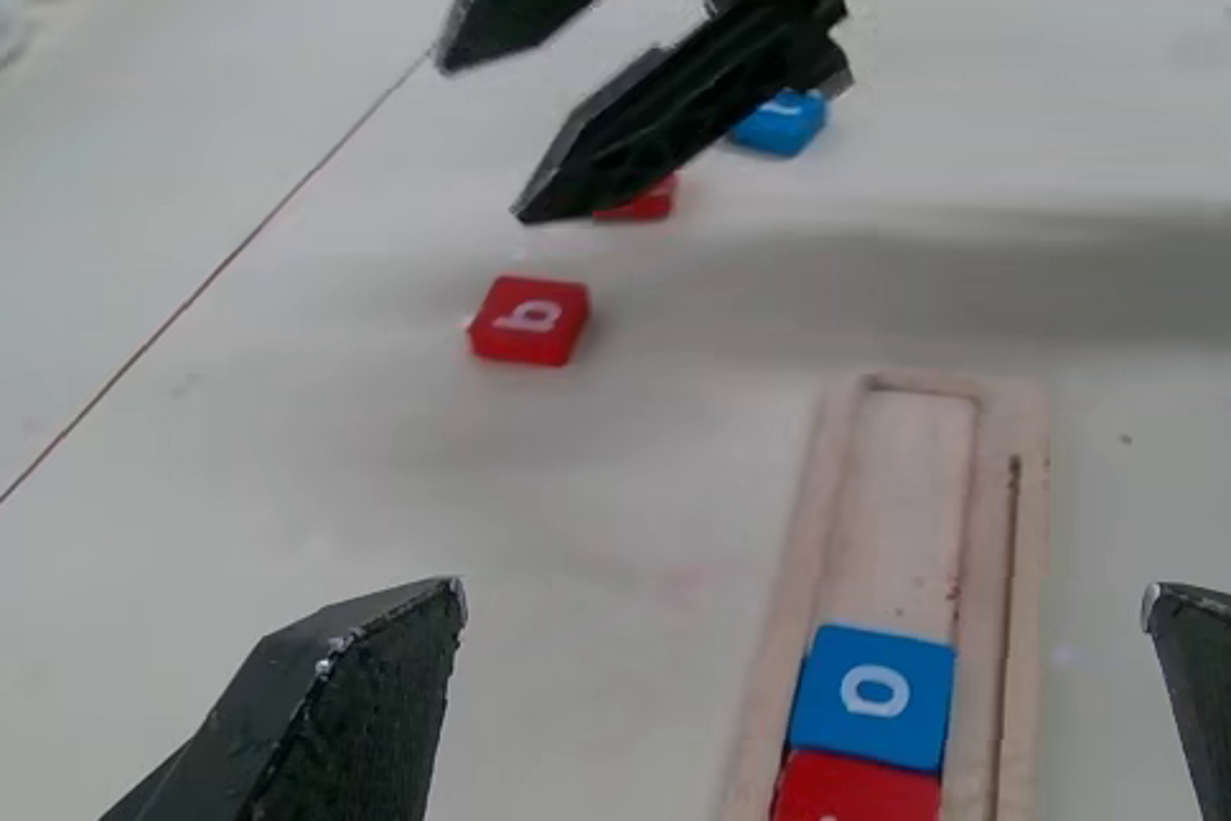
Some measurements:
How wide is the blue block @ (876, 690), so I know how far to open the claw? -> 0.031 metres.
